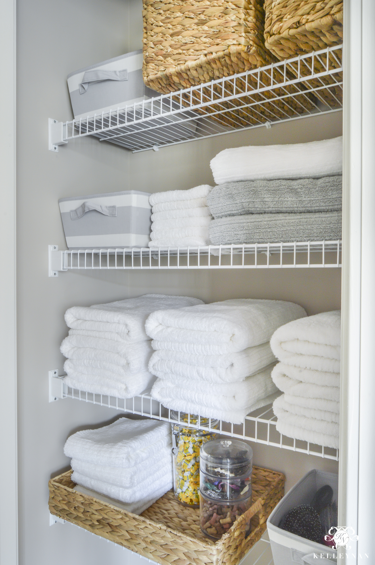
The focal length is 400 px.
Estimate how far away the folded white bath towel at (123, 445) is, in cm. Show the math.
Edge pixels: (68, 437), (168, 444)
Physical size ≈ 27.5 cm
Size in the image = √((168 - 68)² + (444 - 437)²) = 100 px
Distance = focal length · physical size / size in the image = 400 · 27.5 / 100 = 110.0 cm
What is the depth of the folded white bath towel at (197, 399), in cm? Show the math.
Edge pixels: (162, 404), (279, 391)
Physical size ≈ 25.9 cm
Size in the image = √((279 - 162)² + (404 - 391)²) = 118 px
Distance = focal length · physical size / size in the image = 400 · 25.9 / 118 = 87.8 cm
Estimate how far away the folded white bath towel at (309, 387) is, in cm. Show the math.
Edge pixels: (271, 374), (339, 395)
Physical size ≈ 13.7 cm
Size in the image = √((339 - 271)² + (395 - 374)²) = 71 px
Distance = focal length · physical size / size in the image = 400 · 13.7 / 71 = 77.2 cm
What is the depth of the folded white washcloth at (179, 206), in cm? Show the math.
Edge pixels: (152, 208), (206, 201)
Physical size ≈ 13.7 cm
Size in the image = √((206 - 152)² + (208 - 201)²) = 54 px
Distance = focal length · physical size / size in the image = 400 · 13.7 / 54 = 101.5 cm
